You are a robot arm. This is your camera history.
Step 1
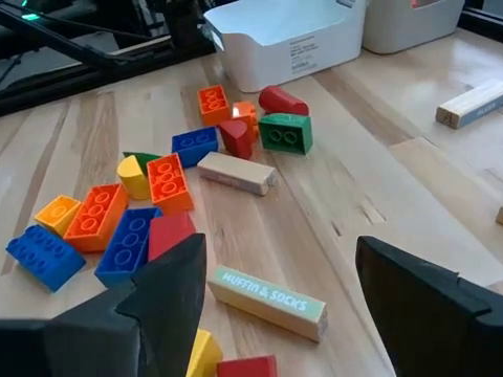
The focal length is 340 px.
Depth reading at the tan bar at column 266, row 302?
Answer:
19.8 centimetres
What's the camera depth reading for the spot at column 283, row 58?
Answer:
42.4 centimetres
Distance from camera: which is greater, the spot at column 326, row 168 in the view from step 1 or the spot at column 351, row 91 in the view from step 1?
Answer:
the spot at column 351, row 91 in the view from step 1
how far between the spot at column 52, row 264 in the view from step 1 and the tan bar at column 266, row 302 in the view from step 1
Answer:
17.4 centimetres
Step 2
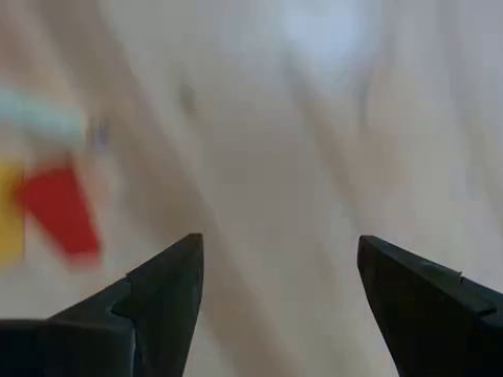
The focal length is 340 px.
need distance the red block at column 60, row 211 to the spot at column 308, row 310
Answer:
15.7 centimetres
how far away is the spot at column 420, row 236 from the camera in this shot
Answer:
18.7 centimetres
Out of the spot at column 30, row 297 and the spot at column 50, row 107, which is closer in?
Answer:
the spot at column 50, row 107
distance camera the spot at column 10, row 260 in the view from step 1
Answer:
30.3 centimetres
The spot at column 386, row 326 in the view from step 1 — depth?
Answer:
8.7 centimetres
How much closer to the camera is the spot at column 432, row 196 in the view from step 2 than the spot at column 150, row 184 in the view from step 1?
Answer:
12.6 centimetres
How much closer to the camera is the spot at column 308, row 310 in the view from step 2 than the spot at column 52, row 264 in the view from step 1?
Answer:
5.5 centimetres
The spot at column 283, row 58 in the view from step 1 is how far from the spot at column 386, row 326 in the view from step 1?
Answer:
39.0 centimetres
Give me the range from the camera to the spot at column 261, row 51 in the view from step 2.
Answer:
17.4 centimetres
